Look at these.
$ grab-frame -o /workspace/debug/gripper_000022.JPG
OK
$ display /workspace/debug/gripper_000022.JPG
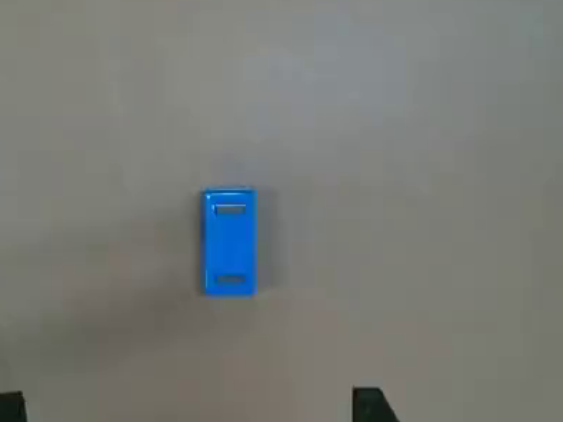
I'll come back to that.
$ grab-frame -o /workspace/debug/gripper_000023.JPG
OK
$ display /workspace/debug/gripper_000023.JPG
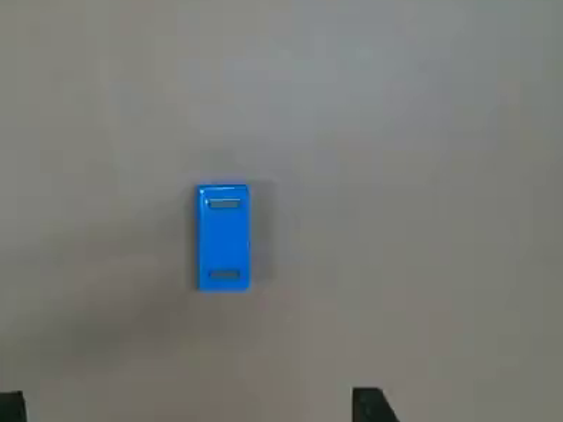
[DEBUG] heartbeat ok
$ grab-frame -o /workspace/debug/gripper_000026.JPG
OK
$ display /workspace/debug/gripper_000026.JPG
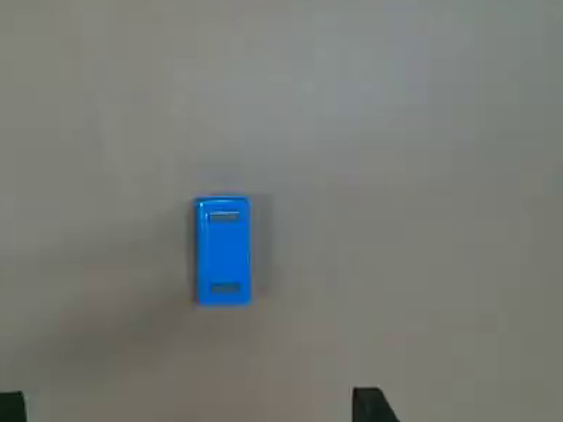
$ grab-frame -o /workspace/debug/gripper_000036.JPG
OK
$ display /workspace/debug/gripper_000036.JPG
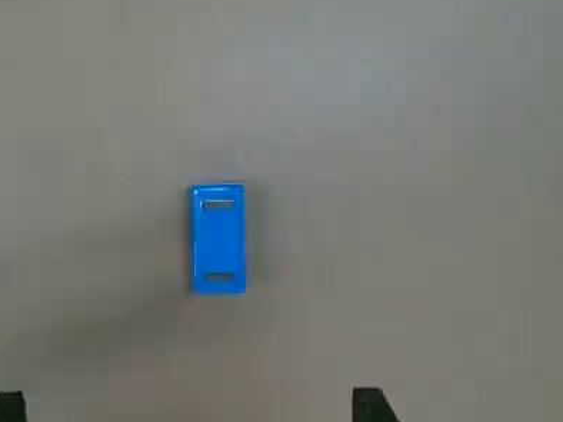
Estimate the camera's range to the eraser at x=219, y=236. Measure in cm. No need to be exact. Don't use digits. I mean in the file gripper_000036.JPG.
Fifty-four centimetres.
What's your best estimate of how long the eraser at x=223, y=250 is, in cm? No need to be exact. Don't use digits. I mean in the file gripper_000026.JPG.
Eleven centimetres.
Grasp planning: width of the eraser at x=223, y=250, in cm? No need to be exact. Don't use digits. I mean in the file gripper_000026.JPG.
Six centimetres.
